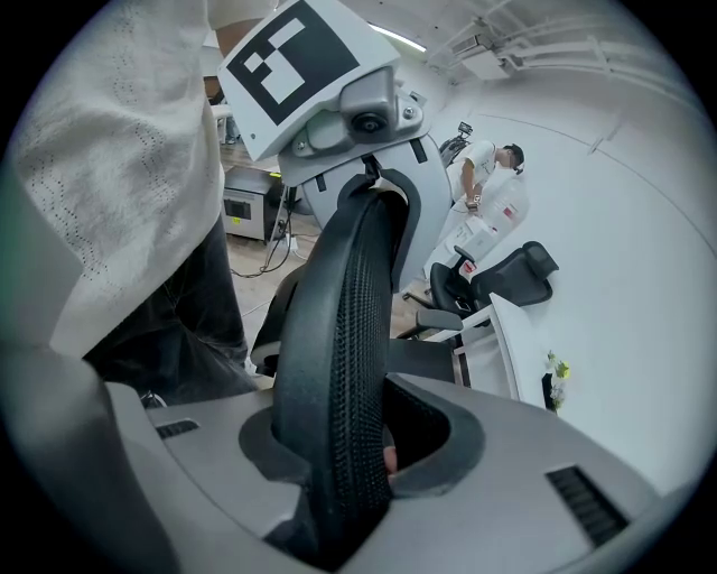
Q: Tell me the distance between the camera and the point at [503, 230].
A: 1.461 m
Q: how far the point at [264, 316] from the point at [387, 178]
A: 1.316 m
Q: Depth to the point at [504, 343], please.
A: 0.754 m
Q: Give me the range from the camera to the point at [500, 213].
A: 1.358 m
Q: depth check: the point at [499, 215] beyond the point at [387, 178]?
A: yep
Q: From the camera, how far is the point at [501, 390]?
A: 1.127 m
